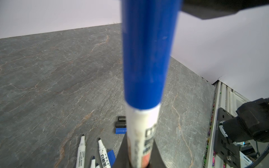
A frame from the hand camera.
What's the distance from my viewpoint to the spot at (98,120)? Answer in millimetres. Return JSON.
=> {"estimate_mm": 245}
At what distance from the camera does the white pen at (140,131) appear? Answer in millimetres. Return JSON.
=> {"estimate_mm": 42}
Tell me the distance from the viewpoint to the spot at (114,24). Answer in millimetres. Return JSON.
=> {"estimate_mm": 627}
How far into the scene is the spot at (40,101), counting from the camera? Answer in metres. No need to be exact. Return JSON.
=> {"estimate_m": 0.24}
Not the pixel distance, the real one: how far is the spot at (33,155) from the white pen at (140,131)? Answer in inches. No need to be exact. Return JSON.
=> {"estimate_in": 10}
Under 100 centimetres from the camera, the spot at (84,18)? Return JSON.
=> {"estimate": true}
